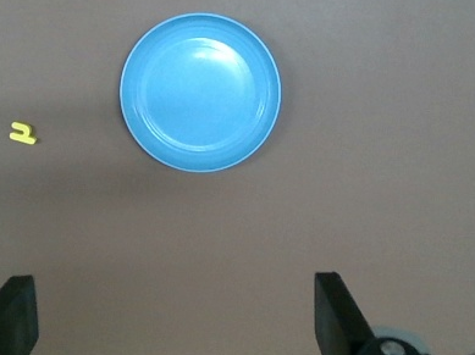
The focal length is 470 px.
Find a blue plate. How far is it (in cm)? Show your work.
Position in the image: (200, 82)
Edges: (120, 92), (280, 92)
Apparent size = 280 - 120 = 160 px
Real size ≈ 19.8 cm
Distance from the camera = focal length × real size / apparent size = 470 × 19.8 / 160 = 58.2 cm
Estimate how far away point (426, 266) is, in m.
0.637
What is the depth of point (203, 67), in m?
0.598
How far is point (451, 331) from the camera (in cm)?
65.0
